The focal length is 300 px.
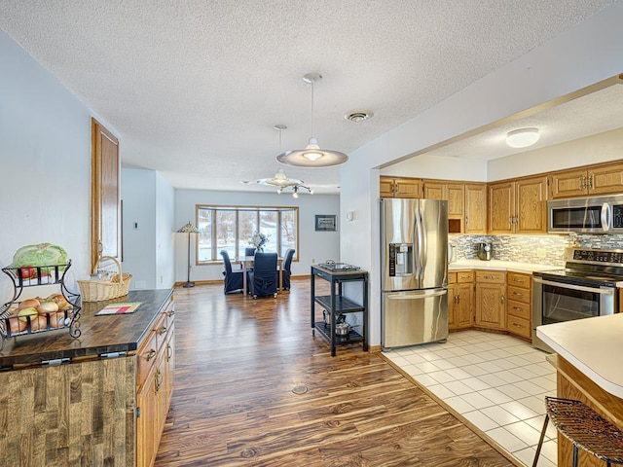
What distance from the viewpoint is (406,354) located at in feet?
11.3

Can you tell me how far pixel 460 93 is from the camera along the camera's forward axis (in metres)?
2.21

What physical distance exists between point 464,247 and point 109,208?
470cm

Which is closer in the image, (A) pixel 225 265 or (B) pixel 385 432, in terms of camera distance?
(B) pixel 385 432

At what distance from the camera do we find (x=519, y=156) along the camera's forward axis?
4031mm

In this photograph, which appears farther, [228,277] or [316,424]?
[228,277]

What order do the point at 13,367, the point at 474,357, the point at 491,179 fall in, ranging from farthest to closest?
1. the point at 491,179
2. the point at 474,357
3. the point at 13,367

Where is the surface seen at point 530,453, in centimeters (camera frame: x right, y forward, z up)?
(136, 188, -137)

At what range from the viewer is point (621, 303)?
2.78 m

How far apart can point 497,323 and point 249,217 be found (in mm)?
6208

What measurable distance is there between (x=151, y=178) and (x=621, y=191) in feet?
20.2

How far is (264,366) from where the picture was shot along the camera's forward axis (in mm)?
3150

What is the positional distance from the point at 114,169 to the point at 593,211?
5027mm

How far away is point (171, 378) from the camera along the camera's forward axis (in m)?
2.35

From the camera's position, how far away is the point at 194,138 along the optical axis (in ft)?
11.2

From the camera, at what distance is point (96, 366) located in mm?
1352

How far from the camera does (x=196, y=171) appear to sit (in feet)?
17.4

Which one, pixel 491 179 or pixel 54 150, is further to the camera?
pixel 491 179

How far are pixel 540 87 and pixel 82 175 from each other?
319 cm

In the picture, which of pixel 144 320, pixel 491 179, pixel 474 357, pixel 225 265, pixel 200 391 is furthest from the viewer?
pixel 225 265

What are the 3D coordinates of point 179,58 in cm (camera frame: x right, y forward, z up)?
(-79, 181, 105)

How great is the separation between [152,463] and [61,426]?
63 centimetres

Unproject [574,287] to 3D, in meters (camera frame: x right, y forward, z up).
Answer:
(2.71, 3.11, -0.56)
